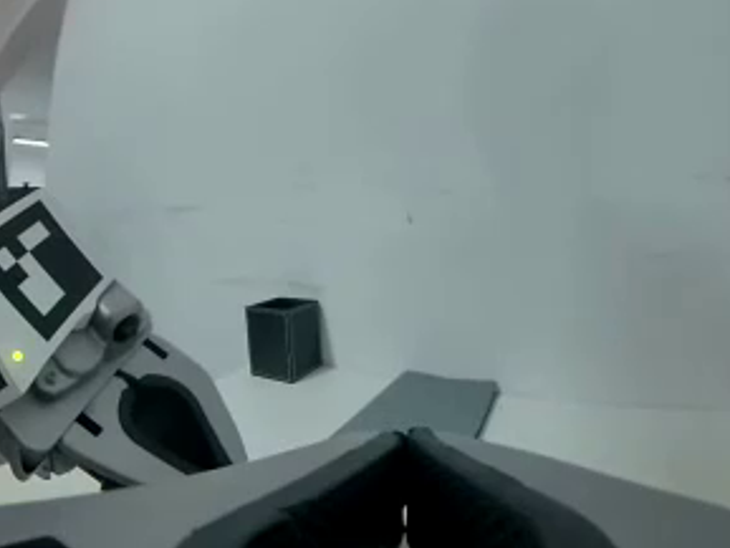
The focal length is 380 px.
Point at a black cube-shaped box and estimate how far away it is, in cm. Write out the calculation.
Location: (279, 337)
Edge pixels: (249, 343), (325, 336)
Span in the image = sqrt((325 - 249)**2 + (343 - 336)**2) = 76 px
Physical span ~ 13.1 cm
Distance from the camera = focal length * physical span / span in the image = 380 * 13.1 / 76 = 65.5 cm
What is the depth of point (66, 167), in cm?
115.3
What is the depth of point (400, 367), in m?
0.606
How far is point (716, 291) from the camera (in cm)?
42.1
